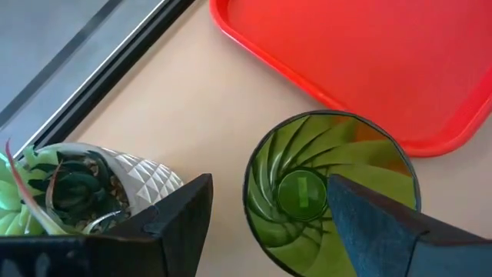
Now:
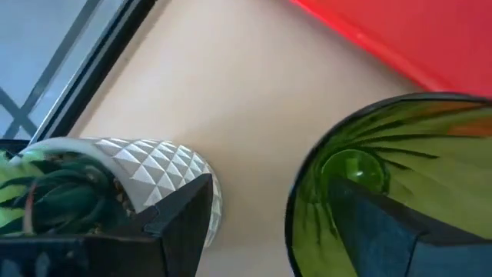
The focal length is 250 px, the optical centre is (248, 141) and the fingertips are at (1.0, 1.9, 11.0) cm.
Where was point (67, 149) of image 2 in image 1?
[79, 148]
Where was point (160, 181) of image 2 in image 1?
[147, 182]
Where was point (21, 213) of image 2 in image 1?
[40, 191]
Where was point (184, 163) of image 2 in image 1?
[164, 175]
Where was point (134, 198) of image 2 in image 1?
[128, 190]
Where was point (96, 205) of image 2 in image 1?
[94, 195]
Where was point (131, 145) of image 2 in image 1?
[124, 155]
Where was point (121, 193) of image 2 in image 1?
[115, 189]
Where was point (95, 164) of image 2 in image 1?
[100, 161]
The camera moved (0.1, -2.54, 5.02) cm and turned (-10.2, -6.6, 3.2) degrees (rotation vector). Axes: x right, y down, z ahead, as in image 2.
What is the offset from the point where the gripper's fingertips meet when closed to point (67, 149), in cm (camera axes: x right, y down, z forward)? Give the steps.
Match in image 1: (79, 148)
Lens distortion: small
Corrected for the turn = (79, 148) rotated by (10.2, 6.6, -3.2) degrees = (116, 112)
Shift in x = 116 - 67 = 49 px
Pixels from centre = 116 - 248 = -132 px
Depth = (focal length * move right - pixels from centre * move ahead) / shift = (250 * 0.1 - (-132) * 5.02) / 49 = (25 - (-662.64)) / 49 = 687.64 / 49 = 14.0 cm
Right of the camera ~ -10.3 cm
Down from the camera ~ 0.5 cm
Offset = (right, down, depth) - fingertips = (-10.3, 0.5, 14.0) - (1.0, 1.9, 11.0) = (-11.3, -1.4, 3.0) cm
Between the fingers? no
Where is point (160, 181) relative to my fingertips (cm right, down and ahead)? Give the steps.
Match in image 1: (147, 182)
Lens distortion: small
Corrected for the turn = (147, 182) rotated by (10.2, 6.6, -3.2) degrees = (181, 141)
Shift in y = 141 - 181 = -40 px
Pixels from centre = 141 - 141 = 0 px
Depth = (focal length * move down - pixels from centre * move ahead) / shift = (250 * (-2.54) - 0 * 5.02) / (-40) = (-635 - 0) / (-40) = -635 / (-40) = 15.9 cm
Right of the camera = (x - centre x) * depth / focal length = (160 - 248) * 15.9 / 250 = -5.6 cm
Down from the camera = (y - centre y) * depth / focal length = (181 - 141) * 15.9 / 250 = 2.5 cm
Offset = (right, down, depth) - fingertips = (-5.6, 2.5, 15.9) - (1.0, 1.9, 11.0) = (-6.6, 0.6, 4.9) cm
Between the fingers? no
